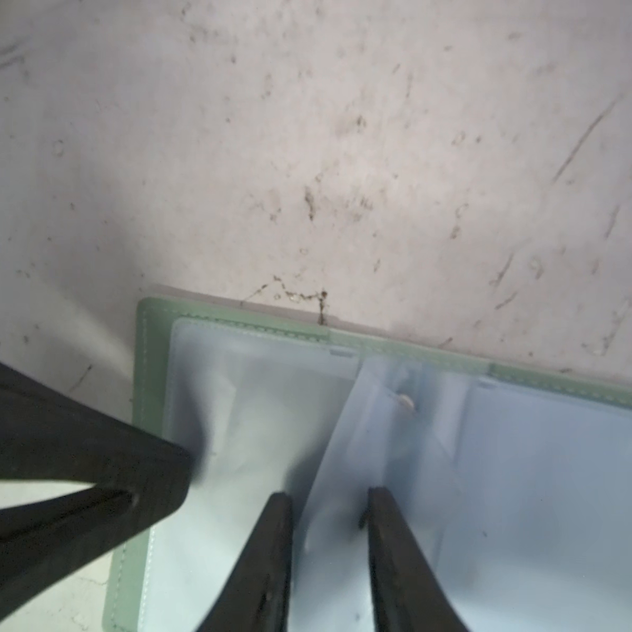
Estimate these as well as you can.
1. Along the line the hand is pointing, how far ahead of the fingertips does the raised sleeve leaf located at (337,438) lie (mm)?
about 12 mm
